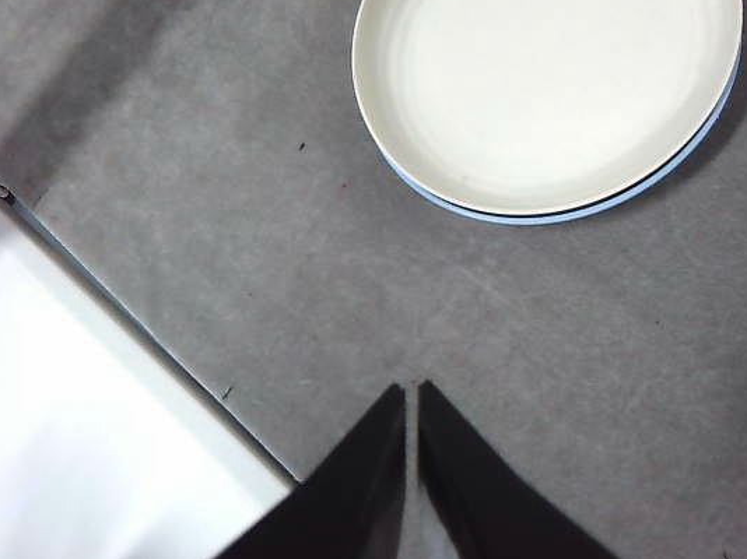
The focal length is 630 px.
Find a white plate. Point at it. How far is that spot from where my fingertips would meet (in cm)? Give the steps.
Where the fingertips would meet: at (413, 403), depth ≈ 12.3 cm
White plate: at (542, 59), depth ≈ 35.8 cm
Ahead = object depth − fingertip depth = 35.8 − 12.3 = 23.5 cm
Right of the fingertips ≈ 7.5 cm
Down from the fingertips ≈ -13.9 cm
Total distance = √(ahead² + right² + down²) = √(23.5² + 7.5² + (-13.9)²) = 28.3 cm
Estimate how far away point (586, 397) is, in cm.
30.8
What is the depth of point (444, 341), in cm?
33.8
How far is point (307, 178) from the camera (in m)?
0.393
